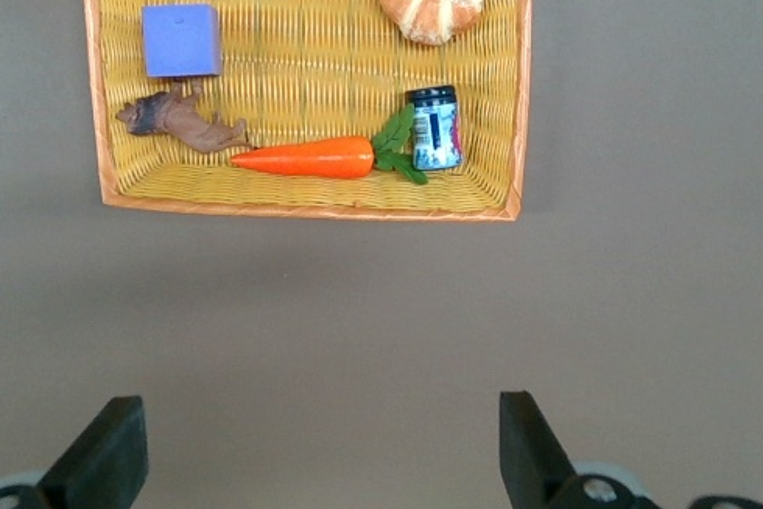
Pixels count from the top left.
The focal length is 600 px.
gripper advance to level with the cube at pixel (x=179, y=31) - 15 inches
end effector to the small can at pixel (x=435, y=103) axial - 16 inches
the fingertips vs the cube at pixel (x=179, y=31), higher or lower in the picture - Lower
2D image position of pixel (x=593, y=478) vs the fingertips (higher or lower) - Lower
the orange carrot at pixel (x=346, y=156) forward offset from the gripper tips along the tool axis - 17 inches
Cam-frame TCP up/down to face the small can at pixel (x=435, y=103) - Up
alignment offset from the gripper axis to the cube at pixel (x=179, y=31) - 6 inches left, then 6 inches up
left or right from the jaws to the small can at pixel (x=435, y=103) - Right
